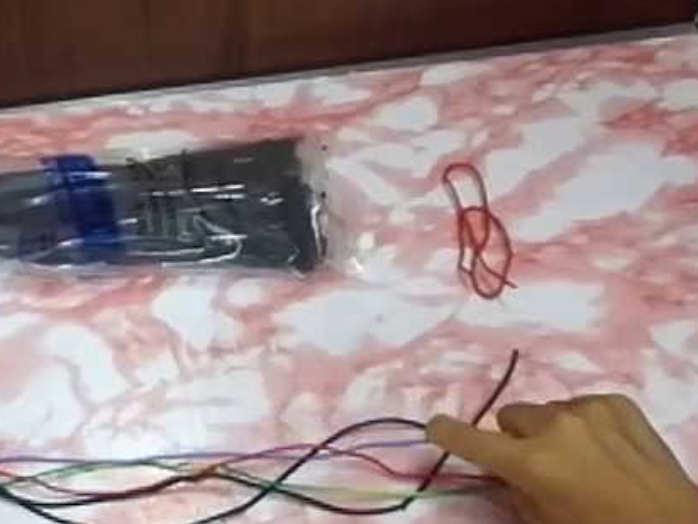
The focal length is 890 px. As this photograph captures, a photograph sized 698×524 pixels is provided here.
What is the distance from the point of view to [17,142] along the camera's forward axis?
0.77m

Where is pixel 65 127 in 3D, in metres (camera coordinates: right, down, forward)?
(-0.254, -0.126, 0.791)

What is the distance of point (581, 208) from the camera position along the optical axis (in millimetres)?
821

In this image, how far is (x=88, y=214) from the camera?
27.33 inches

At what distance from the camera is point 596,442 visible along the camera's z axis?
0.58 metres

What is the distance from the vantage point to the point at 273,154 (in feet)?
2.58

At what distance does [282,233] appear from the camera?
0.72m

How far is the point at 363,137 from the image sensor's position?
0.84 metres

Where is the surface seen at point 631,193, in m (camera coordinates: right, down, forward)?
(0.217, -0.054, 0.839)

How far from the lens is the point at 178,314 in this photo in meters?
0.69

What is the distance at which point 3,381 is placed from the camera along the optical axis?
629 millimetres
